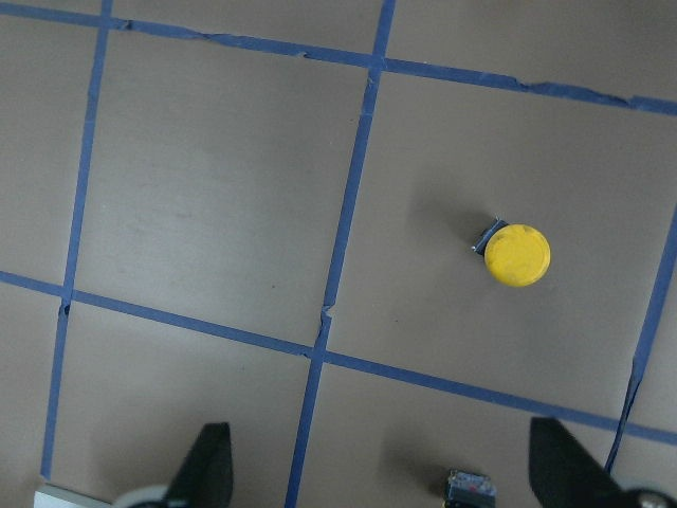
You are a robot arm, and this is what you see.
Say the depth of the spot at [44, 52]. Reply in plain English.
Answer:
The spot at [44, 52] sits about 431 millimetres away.
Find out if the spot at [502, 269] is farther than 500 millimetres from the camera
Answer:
No.
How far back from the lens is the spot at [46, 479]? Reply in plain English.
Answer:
It's 481 millimetres away.
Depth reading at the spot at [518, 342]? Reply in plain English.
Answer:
Roughly 387 millimetres from the viewpoint.
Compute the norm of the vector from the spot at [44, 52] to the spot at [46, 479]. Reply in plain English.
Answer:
About 405 millimetres apart.
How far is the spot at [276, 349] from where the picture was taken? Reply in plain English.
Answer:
422 millimetres.
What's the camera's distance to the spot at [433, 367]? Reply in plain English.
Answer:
Around 402 millimetres.
